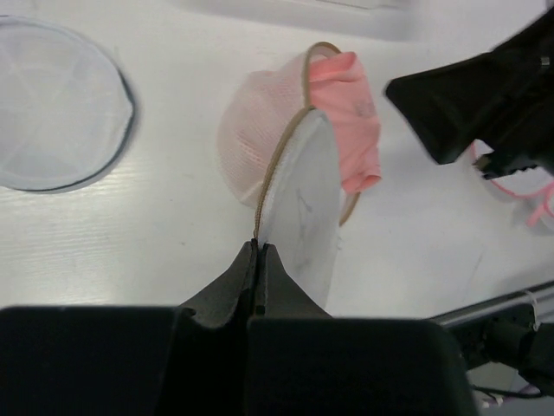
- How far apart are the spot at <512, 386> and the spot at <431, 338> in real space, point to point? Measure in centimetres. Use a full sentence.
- In the real scene, the spot at <512, 386> and the spot at <431, 338> are separated by 70.4 centimetres, point to point.
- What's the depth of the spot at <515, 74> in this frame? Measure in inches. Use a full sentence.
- The spot at <515, 74> sits 7.0 inches from the camera.
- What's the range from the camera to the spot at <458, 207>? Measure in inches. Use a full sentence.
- The estimated depth of the spot at <458, 207> from the camera is 20.7 inches.
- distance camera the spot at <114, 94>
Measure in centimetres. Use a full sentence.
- From the viewpoint of this photo, the spot at <114, 94> is 34.4 centimetres away.
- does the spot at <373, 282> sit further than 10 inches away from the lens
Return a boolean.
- true
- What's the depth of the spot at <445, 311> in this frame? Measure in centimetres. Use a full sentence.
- The camera sees the spot at <445, 311> at a depth of 51.5 centimetres.
